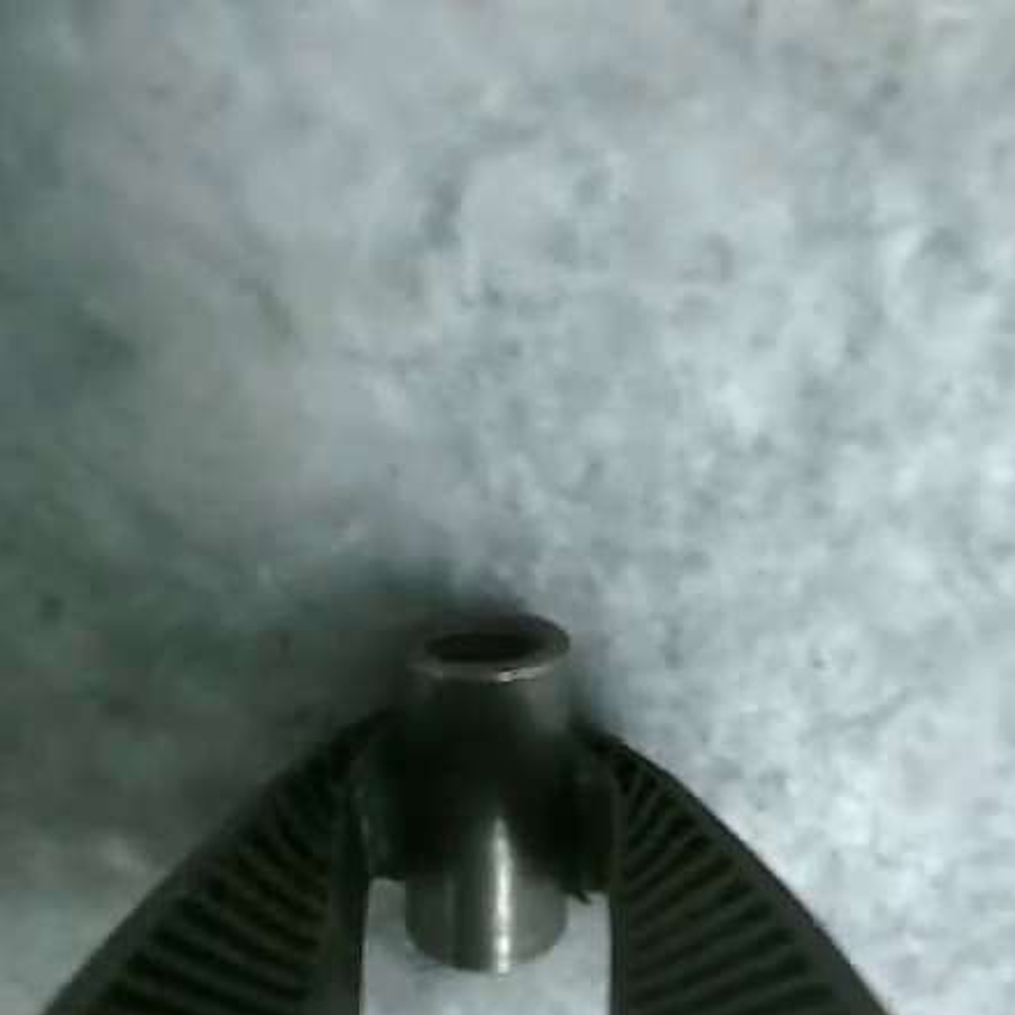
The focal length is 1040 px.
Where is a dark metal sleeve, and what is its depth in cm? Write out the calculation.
Location: (483, 694)
Endpoints: (475, 627), (501, 969)
Size in pixels = √((501 - 475)² + (969 - 627)²) = 343 px
Actual size ≈ 3.4 cm
Depth = focal length · actual size / size in pixels = 1040 · 3.4 / 343 = 10.3 cm
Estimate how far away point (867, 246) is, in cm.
10.2
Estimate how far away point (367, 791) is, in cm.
10.4
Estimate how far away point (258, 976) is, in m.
0.085
